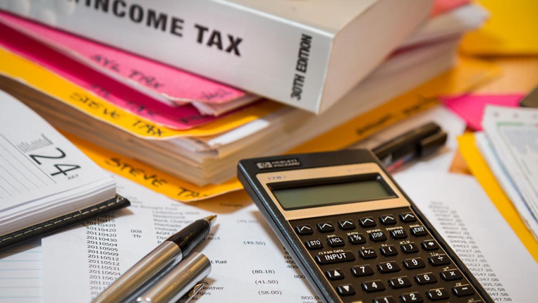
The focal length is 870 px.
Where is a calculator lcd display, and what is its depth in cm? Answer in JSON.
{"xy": [332, 194], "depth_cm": 48.6}
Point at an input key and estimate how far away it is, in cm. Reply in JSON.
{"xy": [335, 257], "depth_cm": 44.0}
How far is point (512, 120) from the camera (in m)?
0.578
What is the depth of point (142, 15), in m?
0.548
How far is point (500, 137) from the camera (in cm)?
56.0
